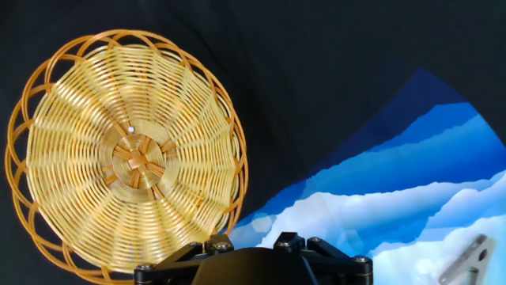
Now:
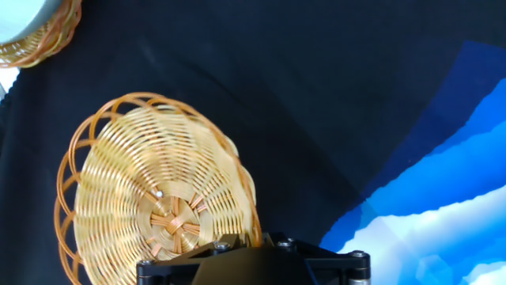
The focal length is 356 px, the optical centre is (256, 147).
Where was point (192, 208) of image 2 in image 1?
[162, 151]
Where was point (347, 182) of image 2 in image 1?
[299, 159]
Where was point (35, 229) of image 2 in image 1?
out of view
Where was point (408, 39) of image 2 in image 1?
[377, 52]
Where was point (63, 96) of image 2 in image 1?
[33, 10]
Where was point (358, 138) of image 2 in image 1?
[317, 125]
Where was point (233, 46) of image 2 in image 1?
[226, 12]
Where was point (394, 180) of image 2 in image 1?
[337, 165]
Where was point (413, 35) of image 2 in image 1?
[382, 49]
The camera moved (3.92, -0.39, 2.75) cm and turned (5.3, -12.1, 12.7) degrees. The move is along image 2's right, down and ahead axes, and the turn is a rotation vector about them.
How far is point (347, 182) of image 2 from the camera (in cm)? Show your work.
Match in image 1: (299, 159)
Lens distortion: small
Corrected for the turn = (299, 159) rotated by (-5.3, 12.1, -12.7) degrees = (384, 174)
Disparity in x = 384 - 347 = 37 px
Pixels from centre = 384 - 256 = 128 px
Depth = (focal length * move right - pixels from centre * move ahead) / disparity = (356 * 3.92 - 128 * 2.75) / 37 = (1395.52 - 352) / 37 = 1043.52 / 37 = 28.2 cm
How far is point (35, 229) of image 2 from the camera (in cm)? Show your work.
Match in image 1: out of view, so can't triangulate
Depth ≈ 38.9 cm
